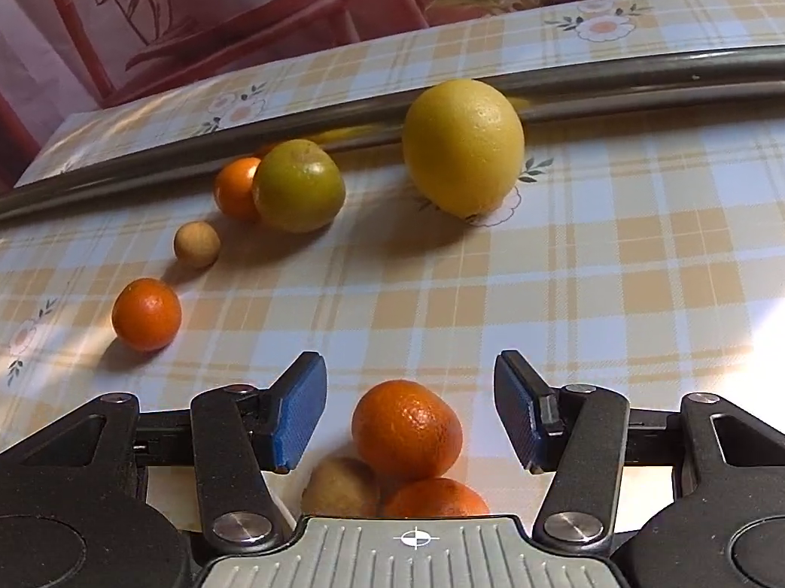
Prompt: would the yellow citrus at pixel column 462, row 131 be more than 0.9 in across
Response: Yes.

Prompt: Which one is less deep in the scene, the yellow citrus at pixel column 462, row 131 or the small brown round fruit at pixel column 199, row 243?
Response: yellow citrus

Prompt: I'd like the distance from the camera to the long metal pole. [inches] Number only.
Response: 10.7

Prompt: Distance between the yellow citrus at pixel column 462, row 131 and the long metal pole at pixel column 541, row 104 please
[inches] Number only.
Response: 2.5

